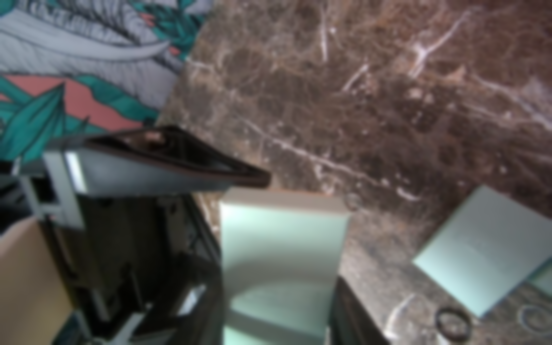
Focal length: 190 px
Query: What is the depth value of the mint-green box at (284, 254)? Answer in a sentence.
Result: It's about 3.2 inches away.
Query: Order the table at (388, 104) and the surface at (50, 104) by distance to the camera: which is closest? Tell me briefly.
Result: Should be the table at (388, 104).
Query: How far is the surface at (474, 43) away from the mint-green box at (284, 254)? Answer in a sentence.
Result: It comes to 10.5 inches.
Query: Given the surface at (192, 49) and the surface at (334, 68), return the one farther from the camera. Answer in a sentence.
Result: The surface at (192, 49) is the farther one.
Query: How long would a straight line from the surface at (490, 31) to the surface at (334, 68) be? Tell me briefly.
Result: About 5.8 inches, straight-line.
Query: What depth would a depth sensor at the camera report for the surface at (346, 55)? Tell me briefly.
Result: About 10.2 inches.
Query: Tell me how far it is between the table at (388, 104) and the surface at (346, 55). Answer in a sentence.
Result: The distance is about 3.5 inches.
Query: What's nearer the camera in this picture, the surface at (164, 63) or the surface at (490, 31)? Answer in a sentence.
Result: It looks like the surface at (490, 31) is nearer.
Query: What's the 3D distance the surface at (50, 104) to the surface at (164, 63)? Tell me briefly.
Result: Around 10.4 inches.
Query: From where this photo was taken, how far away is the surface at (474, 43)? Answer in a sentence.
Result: I'd estimate 7.4 inches.
